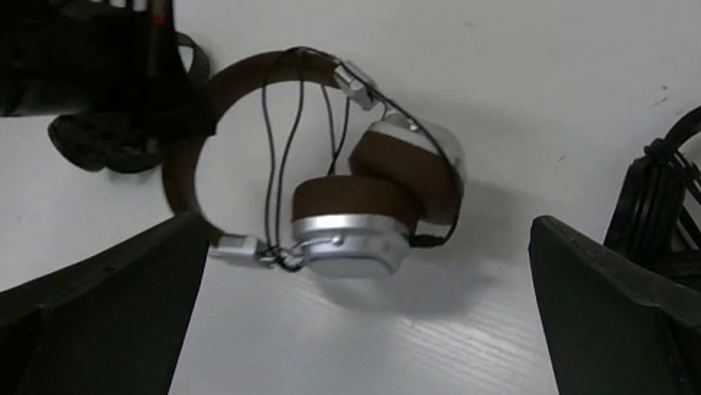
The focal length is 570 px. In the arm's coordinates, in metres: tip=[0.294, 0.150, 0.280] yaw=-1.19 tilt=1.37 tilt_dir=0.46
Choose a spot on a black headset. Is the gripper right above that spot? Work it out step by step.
Black headset: pixel (655, 233)
Going straight down, the gripper lands at: (531, 361)
Gap right in the picture ≈ 0.084 m
Gap up in the picture ≈ 0.057 m
Picture right, in the arm's axes = (cos(yaw), sin(yaw)) = (cos(-1.19), sin(-1.19)) = (0.372, -0.928)
Picture up, in the arm's axes = (-sin(yaw), cos(yaw)) = (0.928, 0.372)
Move = gap right × picture right + gap up × picture up = 0.084 × (0.372, -0.928) + 0.057 × (0.928, 0.372) = (0.084, -0.057) m
Target = tip + move = (0.294, 0.150) + (0.084, -0.057) = (0.378, 0.093) m
Distance to move = √(0.084² + (-0.057)²) = 0.102 m
Lined up (within 0.02 m)? 0.102 ≥ 0.02, so no
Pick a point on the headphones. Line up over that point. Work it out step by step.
Headphones: pixel (356, 222)
Going straight down, the gripper lands at: (531, 361)
Gap right in the picture ≈ -0.070 m
Gap up in the picture ≈ 0.061 m
Picture right, in the arm's axes = (cos(yaw), sin(yaw)) = (cos(-1.19), sin(-1.19)) = (0.372, -0.928)
Picture up, in the arm's axes = (-sin(yaw), cos(yaw)) = (0.928, 0.372)
Move = gap right × picture right + gap up × picture up = -0.070 × (0.372, -0.928) + 0.061 × (0.928, 0.372) = (0.031, 0.088) m
Target = tip + move = (0.294, 0.150) + (0.031, 0.088) = (0.325, 0.238) m
Distance to move = √(0.031² + 0.088²) = 0.093 m
Lined up before the move (within 0.02 m)? 0.093 ≥ 0.02, so no
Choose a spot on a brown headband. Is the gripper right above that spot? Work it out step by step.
Brown headband: pixel (240, 78)
Going straight down, the gripper lands at: (531, 361)
Gap right in the picture ≈ -0.165 m
Gap up in the picture ≈ 0.183 m
Picture right, in the arm's axes = (cos(yaw), sin(yaw)) = (cos(-1.19), sin(-1.19)) = (0.372, -0.928)
Picture up, in the arm's axes = (-sin(yaw), cos(yaw)) = (0.928, 0.372)
Move = gap right × picture right + gap up × picture up = -0.165 × (0.372, -0.928) + 0.183 × (0.928, 0.372) = (0.108, 0.221) m
Target = tip + move = (0.294, 0.150) + (0.108, 0.221) = (0.402, 0.371) m
Distance to move = √(0.108² + 0.221²) = 0.246 m
Lined up (within 0.02 m)? 0.246 ≥ 0.02, so no
